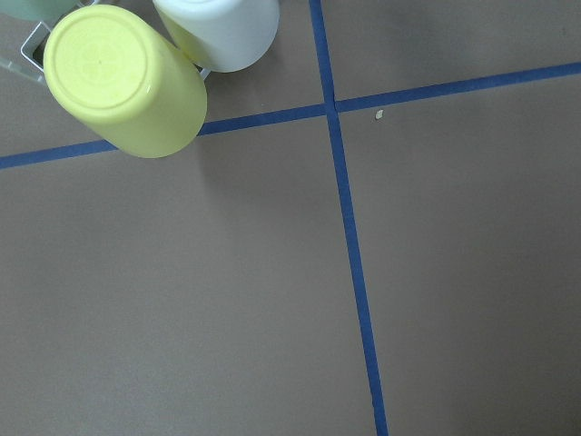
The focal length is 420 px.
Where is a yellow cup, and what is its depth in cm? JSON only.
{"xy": [113, 73], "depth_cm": 19.8}
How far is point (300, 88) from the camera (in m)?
0.357
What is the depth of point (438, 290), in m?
0.367
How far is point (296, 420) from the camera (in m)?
0.373
